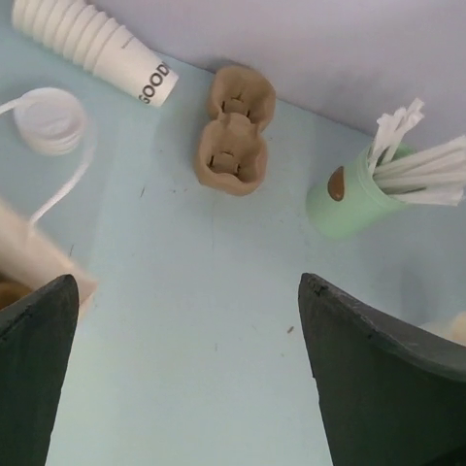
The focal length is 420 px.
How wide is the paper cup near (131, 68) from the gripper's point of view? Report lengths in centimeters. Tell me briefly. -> My estimate is 7.1 centimeters.
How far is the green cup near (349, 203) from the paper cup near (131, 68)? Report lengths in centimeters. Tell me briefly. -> Estimated: 37.7 centimeters.
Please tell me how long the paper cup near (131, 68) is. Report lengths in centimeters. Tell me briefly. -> close to 11.3 centimeters
